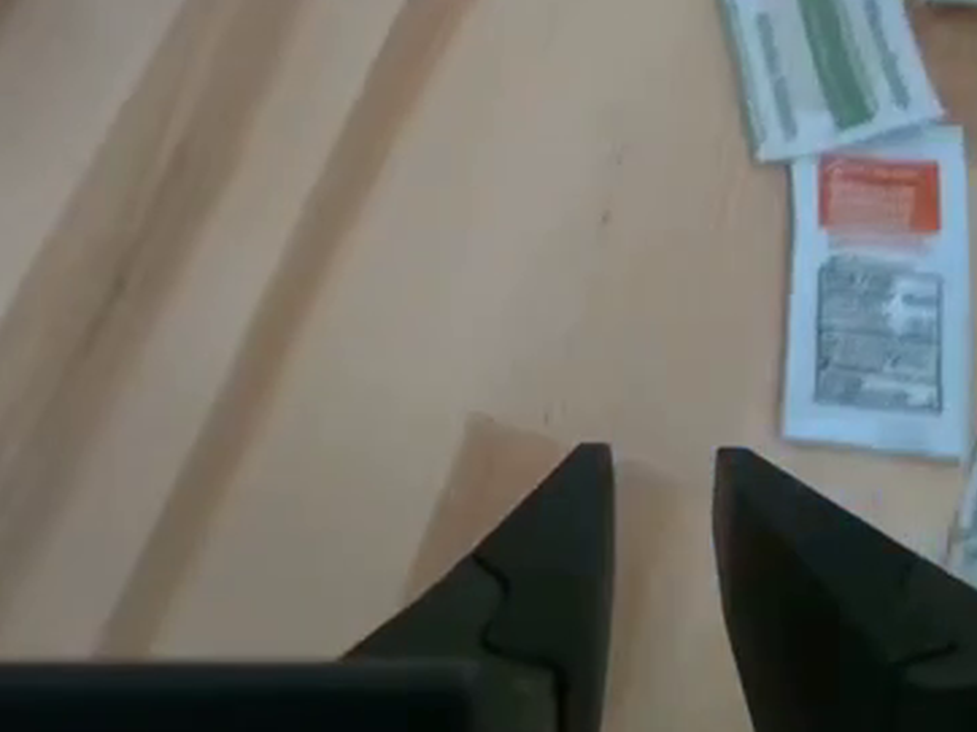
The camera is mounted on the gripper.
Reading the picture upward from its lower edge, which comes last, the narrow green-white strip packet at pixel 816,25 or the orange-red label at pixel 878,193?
the narrow green-white strip packet
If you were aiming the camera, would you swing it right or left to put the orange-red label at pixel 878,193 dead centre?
right
